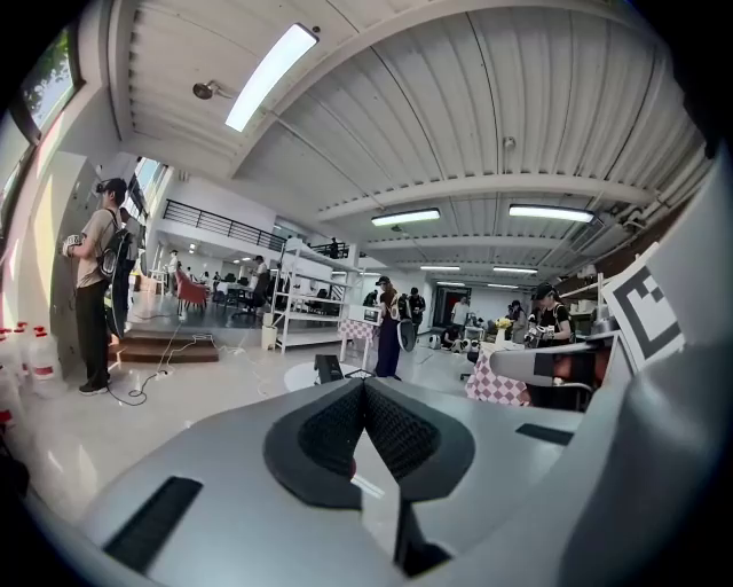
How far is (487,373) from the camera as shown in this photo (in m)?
1.276

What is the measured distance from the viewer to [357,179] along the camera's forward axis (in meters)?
2.291

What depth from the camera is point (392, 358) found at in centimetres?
235.0

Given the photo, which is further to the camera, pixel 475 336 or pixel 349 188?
pixel 475 336

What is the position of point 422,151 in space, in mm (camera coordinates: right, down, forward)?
(714, -1661, 1589)

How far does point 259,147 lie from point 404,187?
6.952 ft

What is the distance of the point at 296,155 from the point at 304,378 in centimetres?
258.6

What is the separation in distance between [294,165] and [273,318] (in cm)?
253.4

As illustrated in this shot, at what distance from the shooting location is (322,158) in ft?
6.294

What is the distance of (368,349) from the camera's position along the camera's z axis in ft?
8.161

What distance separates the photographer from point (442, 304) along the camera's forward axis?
5.465 metres

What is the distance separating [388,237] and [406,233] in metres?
1.124

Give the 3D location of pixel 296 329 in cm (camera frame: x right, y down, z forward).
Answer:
(-142.0, 75.3, 366.1)

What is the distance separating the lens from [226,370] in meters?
1.650

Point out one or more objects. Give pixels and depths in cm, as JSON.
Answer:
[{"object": "telephone", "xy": [329, 367], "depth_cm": 82.5}]

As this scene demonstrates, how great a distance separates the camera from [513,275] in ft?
13.937

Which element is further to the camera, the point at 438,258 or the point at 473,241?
the point at 438,258

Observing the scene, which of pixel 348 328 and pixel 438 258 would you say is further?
pixel 438 258
